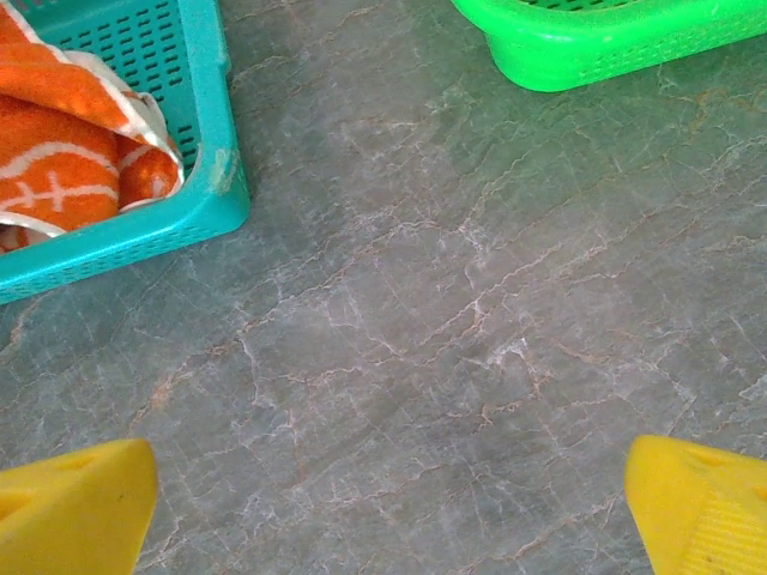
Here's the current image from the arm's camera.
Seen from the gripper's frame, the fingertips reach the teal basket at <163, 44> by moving 155 mm left, 80 mm up and 289 mm forward.
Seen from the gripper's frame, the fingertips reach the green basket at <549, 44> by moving 62 mm right, 77 mm up and 135 mm forward.
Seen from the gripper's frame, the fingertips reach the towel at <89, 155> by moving 175 mm left, 21 mm up and 208 mm forward.
